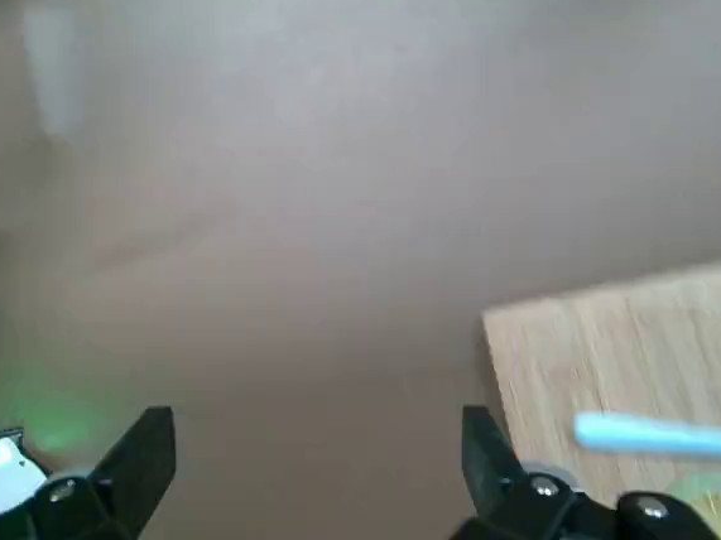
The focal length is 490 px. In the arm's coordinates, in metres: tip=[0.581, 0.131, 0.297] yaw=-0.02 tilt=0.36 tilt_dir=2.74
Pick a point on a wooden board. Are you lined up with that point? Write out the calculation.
Wooden board: at (659, 345)
Spot straight below the gripper: (448, 304)
Offset right in the image ≈ 0.160 m
Offset up in the image ≈ -0.024 m
Image right, in the arm's axes = (cos(yaw), sin(yaw)) = (cos(-0.02), sin(-0.02)) = (1.000, -0.020)
Image up, in the arm's axes = (-sin(yaw), cos(yaw)) = (0.020, 1.000)
Move = offset right × image right + offset up × image up = 0.160 × (1.000, -0.020) + (-0.024) × (0.020, 1.000) = (0.160, -0.027) m
New position = tip + move = (0.581, 0.131) + (0.160, -0.027) = (0.741, 0.104) m
Distance to move = √(0.160² + (-0.027)²) = 0.162 m
Lined up (within 0.02 m)? 0.162 ≥ 0.02, so no
